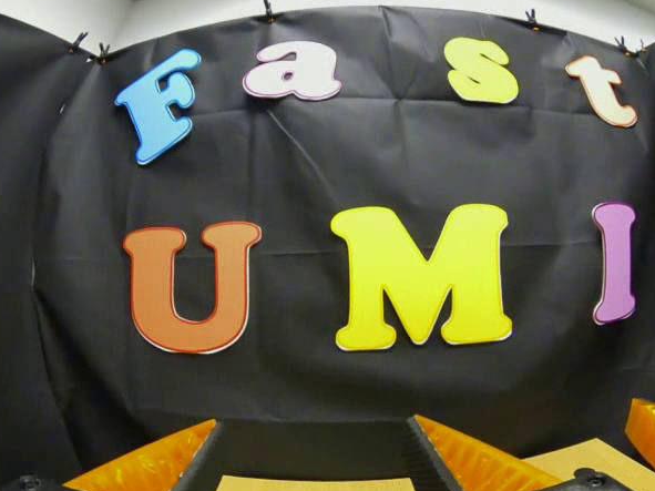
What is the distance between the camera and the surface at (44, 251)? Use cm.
about 63.7 centimeters
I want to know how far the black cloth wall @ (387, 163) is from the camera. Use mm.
about 678 millimeters
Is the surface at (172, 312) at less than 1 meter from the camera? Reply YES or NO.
YES
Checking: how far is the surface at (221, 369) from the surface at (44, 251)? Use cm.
about 53.0 centimeters
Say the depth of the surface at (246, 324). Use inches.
about 25.1 inches
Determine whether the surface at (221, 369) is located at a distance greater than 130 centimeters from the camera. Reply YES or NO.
NO
